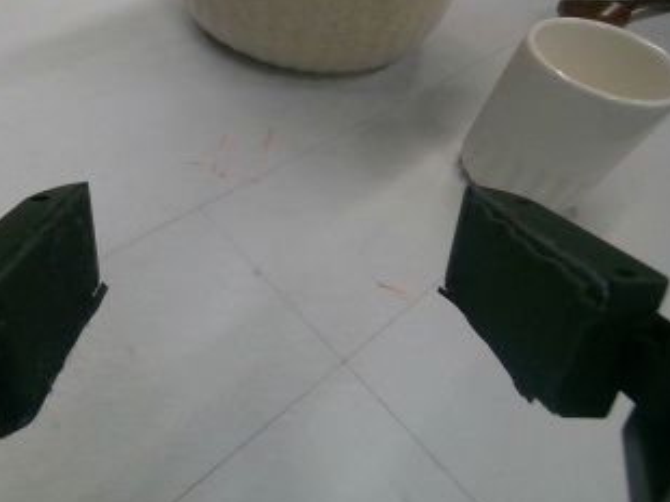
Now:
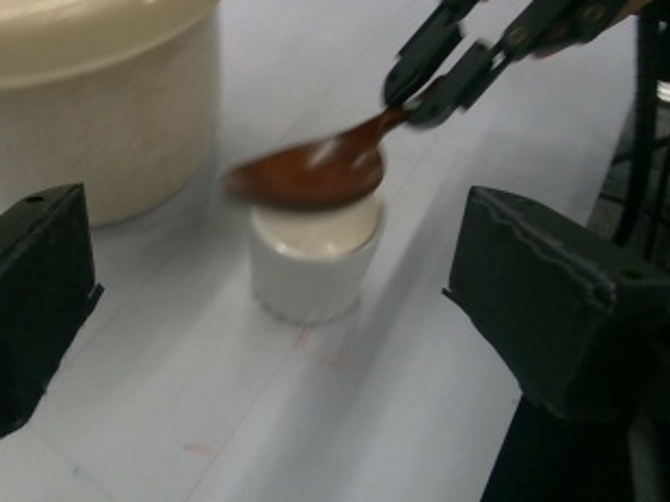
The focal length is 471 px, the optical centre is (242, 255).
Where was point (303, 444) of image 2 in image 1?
hidden
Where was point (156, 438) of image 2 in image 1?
[348, 267]
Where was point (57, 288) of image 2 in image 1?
on the gripper
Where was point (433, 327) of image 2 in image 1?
[664, 256]
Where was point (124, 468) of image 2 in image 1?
[310, 284]
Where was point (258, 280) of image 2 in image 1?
[488, 143]
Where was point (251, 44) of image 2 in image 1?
out of view
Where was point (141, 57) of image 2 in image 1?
out of view
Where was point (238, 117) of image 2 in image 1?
[445, 28]
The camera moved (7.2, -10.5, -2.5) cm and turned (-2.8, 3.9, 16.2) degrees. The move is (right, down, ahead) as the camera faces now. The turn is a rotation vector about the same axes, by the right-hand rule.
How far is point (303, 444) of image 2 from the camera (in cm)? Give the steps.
Same point in image 1: hidden, so can't triangulate
Depth ≈ 22.6 cm
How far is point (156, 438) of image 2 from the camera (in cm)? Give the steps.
Same point in image 1: (348, 267)
Lens distortion: small
With the camera's turn undone = (348, 267) rotated by (2.8, -3.9, -16.2) degrees = (311, 219)
Parallax in y = 219 − 438 = -219 px
Pixels from centre = 219 − 255 = -36 px
Depth = (focal length × move down − pixels from centre × move ahead) / parallax = (471 × (-10.5) − (-36) × (-2.5)) / (-219) = (-4945.5 − 90) / (-219) = -5035.5 / (-219) = 23.0 cm
